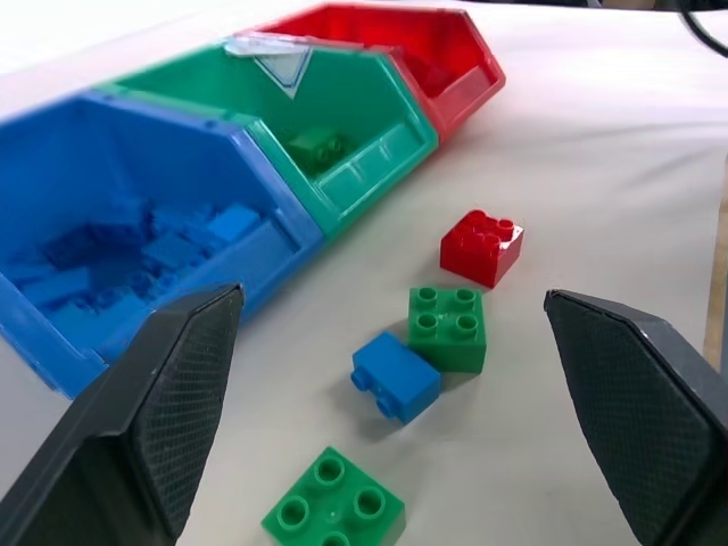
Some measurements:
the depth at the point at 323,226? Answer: 21.7 cm.
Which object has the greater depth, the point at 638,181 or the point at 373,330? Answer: The point at 638,181.
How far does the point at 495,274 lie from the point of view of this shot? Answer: 22.2 cm.
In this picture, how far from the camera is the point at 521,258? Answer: 24.1 cm.
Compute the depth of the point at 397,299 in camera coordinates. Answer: 22.7 cm.
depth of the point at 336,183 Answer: 23.2 cm.
